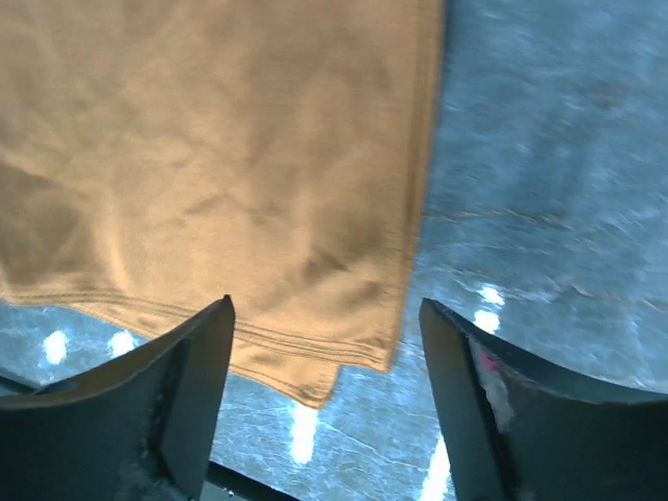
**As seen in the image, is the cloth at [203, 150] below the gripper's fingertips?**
no

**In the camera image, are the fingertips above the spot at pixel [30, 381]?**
yes

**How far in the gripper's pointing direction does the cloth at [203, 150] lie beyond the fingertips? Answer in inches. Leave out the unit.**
2.9

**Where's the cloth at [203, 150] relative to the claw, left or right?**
left

